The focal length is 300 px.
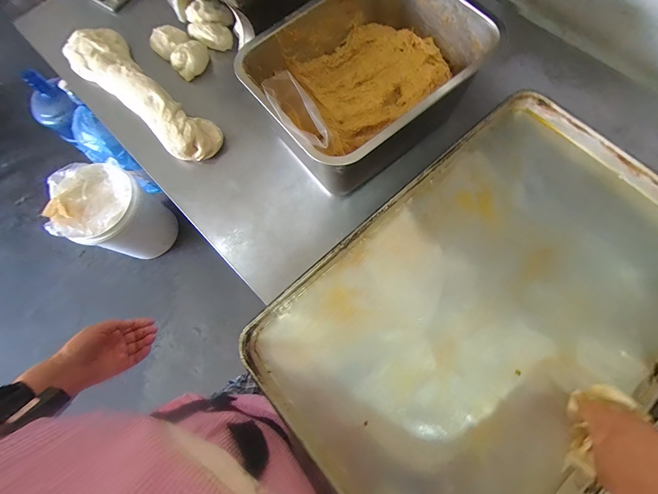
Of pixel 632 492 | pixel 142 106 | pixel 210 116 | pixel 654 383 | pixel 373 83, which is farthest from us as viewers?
pixel 210 116

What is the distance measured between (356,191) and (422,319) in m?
0.256

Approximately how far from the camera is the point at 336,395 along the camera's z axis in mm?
395

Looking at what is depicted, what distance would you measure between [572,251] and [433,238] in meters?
0.194

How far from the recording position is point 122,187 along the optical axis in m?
1.082

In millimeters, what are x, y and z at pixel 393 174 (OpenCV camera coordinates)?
(121, -134, 553)

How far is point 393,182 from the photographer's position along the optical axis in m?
0.553

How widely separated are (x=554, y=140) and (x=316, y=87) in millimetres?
402

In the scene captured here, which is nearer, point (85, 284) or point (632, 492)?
point (632, 492)

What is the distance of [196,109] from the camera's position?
26.69 inches

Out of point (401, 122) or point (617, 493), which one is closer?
point (617, 493)

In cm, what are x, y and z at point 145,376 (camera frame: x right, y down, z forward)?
(-73.0, 51.5, 118.6)

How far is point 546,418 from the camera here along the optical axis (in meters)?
0.365

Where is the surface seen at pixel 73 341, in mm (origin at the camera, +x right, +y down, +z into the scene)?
(-358, 133, 418)

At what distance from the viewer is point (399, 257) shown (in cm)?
44.0

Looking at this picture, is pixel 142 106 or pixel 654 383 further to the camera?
pixel 142 106

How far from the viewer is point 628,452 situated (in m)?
0.276

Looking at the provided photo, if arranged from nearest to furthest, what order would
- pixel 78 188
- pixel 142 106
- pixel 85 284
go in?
pixel 142 106, pixel 78 188, pixel 85 284

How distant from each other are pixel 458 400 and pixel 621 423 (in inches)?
5.98

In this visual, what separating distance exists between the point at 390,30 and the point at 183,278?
1233mm

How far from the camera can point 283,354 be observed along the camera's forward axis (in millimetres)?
411

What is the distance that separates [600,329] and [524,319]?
0.100 metres

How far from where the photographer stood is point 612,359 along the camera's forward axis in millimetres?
381
